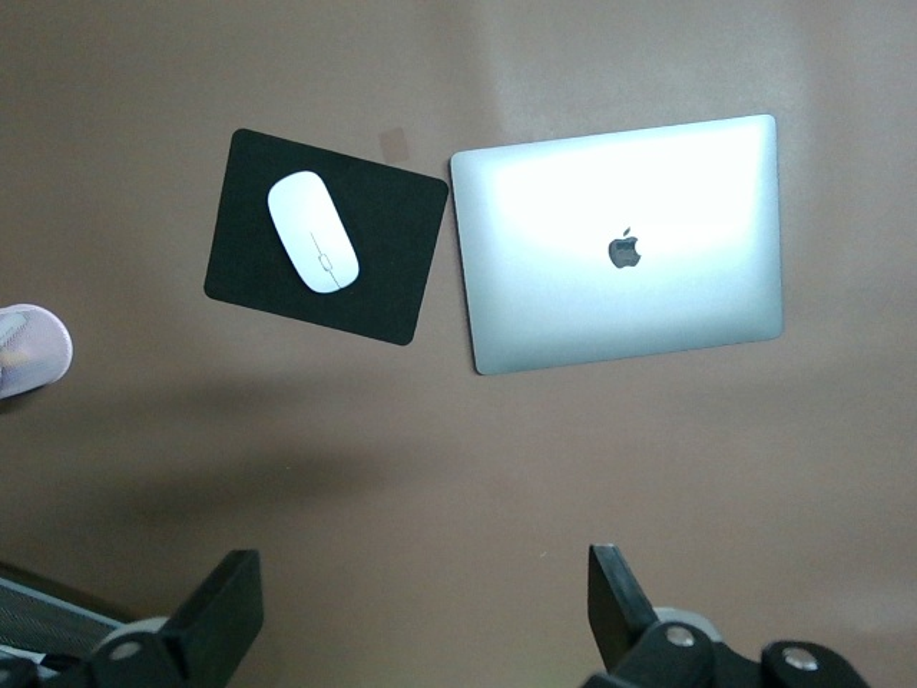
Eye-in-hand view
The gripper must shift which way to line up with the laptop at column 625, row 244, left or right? Right for the laptop at column 625, row 244.
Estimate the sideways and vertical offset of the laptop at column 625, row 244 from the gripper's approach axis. Shift 0.163 m right and 0.130 m up.
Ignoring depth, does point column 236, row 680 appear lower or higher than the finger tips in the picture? Point column 236, row 680 is lower in the picture.
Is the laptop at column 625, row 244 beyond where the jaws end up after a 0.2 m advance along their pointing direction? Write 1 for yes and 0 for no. 1
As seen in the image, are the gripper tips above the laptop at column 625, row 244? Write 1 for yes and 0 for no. 0.
